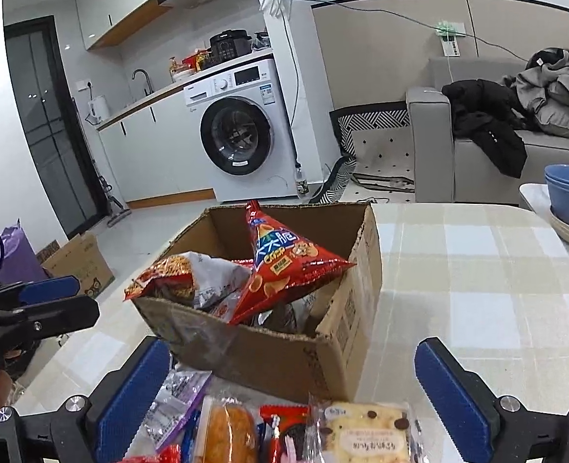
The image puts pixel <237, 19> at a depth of 1.95 meters.
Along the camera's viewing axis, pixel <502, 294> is 0.28 meters out.
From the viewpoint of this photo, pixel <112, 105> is 2.46 meters away.
